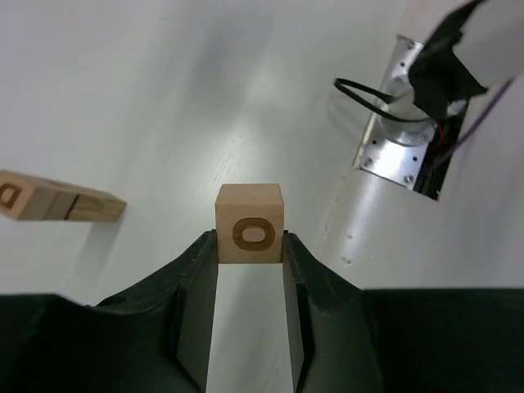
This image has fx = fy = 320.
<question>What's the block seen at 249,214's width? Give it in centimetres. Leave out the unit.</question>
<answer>3.0</answer>
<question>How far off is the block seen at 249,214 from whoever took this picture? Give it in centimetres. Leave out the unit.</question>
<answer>14.0</answer>
